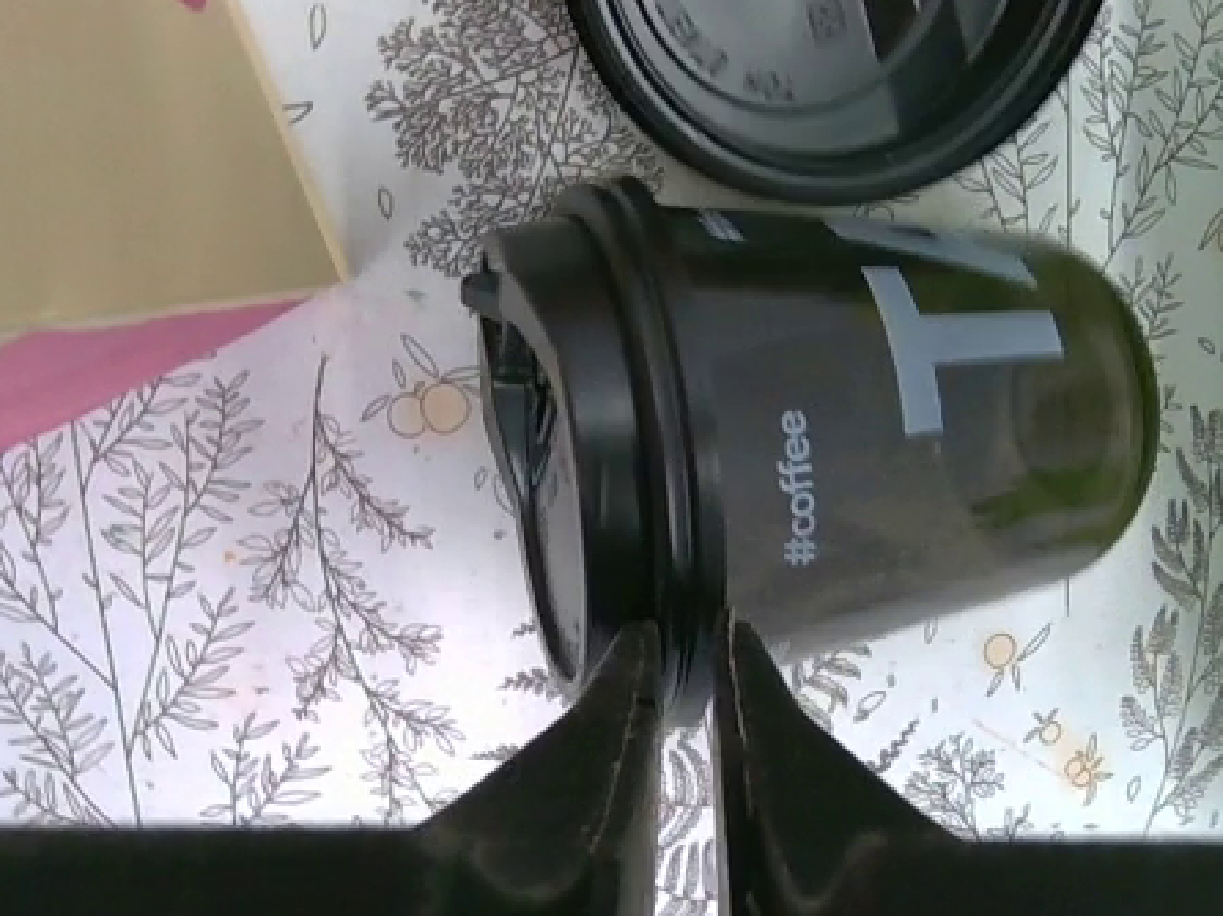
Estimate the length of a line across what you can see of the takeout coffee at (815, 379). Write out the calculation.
Actual size ~ 6.7 cm
Edge pixels: (773, 215), (880, 632)
Apparent size = sqrt((880 - 773)**2 + (632 - 215)**2) = 431 px
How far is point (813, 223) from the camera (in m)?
0.174
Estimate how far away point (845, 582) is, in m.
0.159
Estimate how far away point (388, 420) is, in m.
0.217
